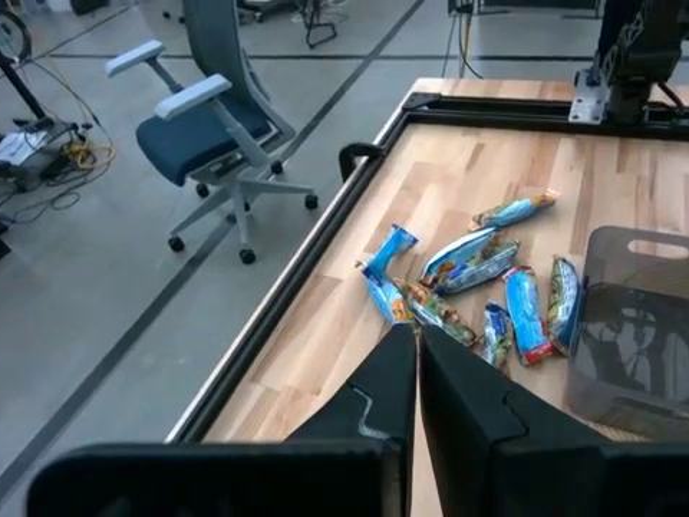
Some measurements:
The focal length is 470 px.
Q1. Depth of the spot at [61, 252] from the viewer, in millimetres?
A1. ~2249 mm

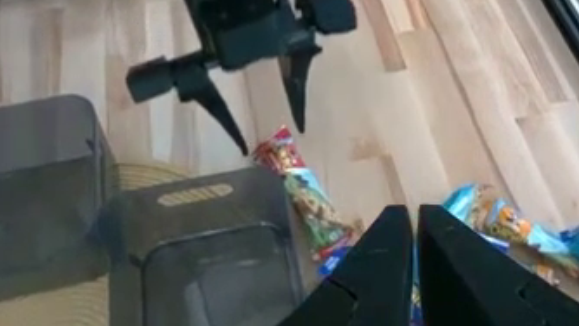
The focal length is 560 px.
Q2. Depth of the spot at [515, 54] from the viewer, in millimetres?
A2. ~581 mm

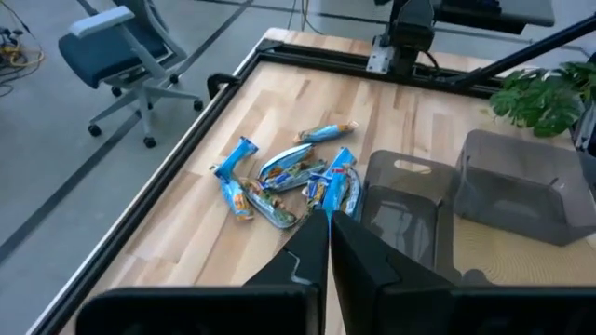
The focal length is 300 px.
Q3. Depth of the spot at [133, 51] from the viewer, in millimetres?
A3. ~1465 mm

